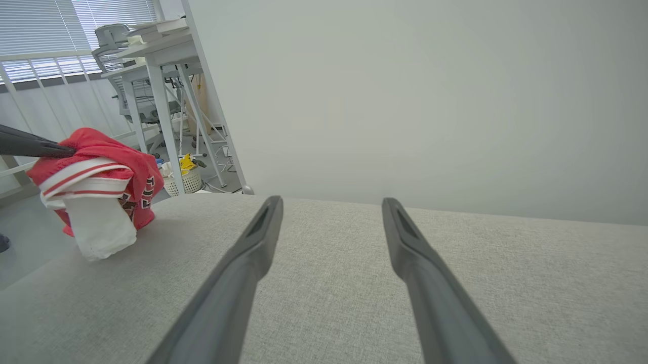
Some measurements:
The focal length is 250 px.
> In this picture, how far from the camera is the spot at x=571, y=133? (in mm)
409 mm
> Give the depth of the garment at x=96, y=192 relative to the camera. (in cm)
27 cm
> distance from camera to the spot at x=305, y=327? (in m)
0.22 m
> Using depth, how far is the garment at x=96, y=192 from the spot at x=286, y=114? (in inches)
18 in
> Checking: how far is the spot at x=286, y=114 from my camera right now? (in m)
0.66 m
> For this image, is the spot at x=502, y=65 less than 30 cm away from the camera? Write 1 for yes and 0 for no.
0
